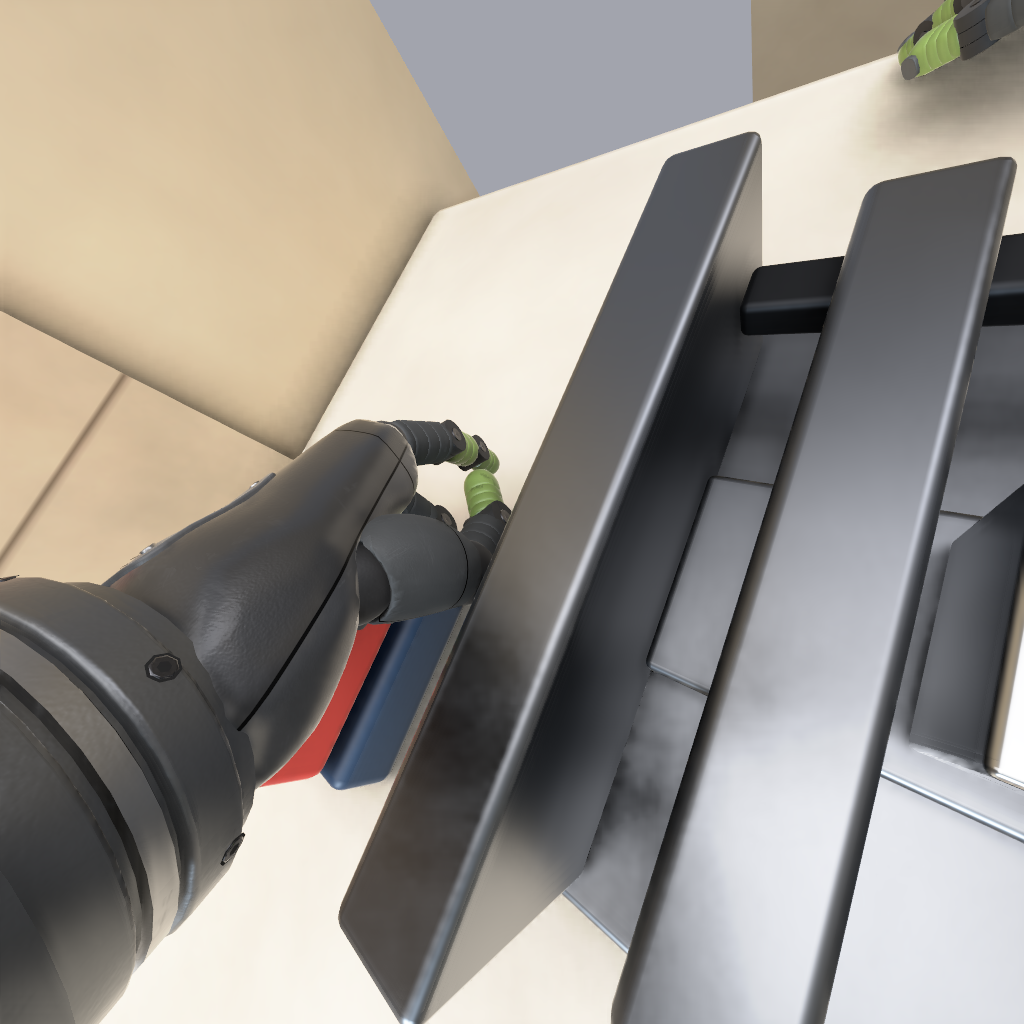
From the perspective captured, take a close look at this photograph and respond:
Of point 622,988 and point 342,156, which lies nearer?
point 622,988

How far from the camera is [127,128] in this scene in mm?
301

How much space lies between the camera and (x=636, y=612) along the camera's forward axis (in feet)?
0.412

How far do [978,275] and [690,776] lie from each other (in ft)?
0.433

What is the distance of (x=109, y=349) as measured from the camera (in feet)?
1.046

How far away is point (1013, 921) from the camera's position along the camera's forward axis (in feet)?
0.326

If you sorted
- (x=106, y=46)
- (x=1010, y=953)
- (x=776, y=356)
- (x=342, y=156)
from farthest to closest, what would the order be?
(x=342, y=156) → (x=106, y=46) → (x=776, y=356) → (x=1010, y=953)

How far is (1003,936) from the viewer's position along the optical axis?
9.9cm

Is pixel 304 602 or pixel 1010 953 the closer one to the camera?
pixel 304 602

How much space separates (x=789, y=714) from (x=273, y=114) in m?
0.567

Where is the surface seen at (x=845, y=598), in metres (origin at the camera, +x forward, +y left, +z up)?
(0.083, -0.069, -0.018)

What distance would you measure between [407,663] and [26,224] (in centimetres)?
40.0

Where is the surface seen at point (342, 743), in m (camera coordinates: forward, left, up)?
(0.211, 0.090, -0.122)

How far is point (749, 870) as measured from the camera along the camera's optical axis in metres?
0.075

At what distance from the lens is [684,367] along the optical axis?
110mm

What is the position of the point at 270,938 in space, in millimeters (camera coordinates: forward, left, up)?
(234, 142, -251)

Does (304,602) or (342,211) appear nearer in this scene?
(304,602)

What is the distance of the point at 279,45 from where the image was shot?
35.8 cm

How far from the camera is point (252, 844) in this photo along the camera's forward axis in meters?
0.267

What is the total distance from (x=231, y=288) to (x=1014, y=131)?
21.11 inches

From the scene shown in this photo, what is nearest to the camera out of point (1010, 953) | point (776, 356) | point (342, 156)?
point (1010, 953)

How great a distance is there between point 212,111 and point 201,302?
0.153m

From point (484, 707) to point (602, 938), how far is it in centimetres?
14.8
